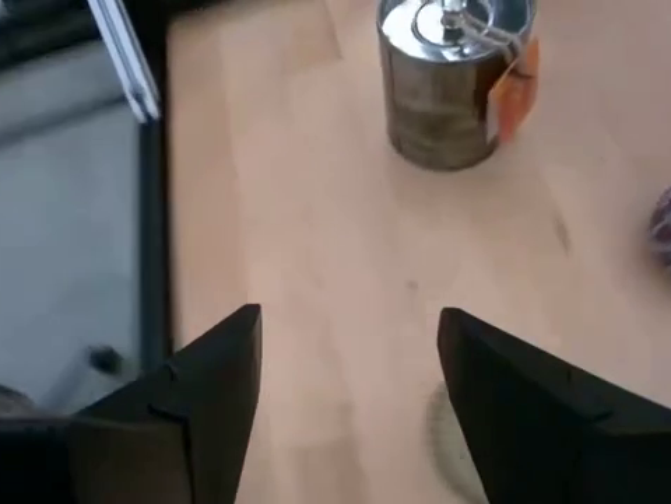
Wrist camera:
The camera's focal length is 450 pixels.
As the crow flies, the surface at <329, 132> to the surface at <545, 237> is 15.6 cm.
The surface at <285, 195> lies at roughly 30.5 cm from the camera.
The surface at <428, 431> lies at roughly 23.1 cm from the camera.
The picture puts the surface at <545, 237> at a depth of 26.0 cm.
